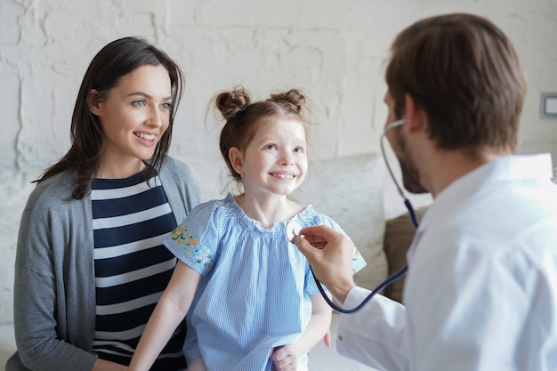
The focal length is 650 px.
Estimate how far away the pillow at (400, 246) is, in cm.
228.3
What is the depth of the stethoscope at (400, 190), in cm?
111.8
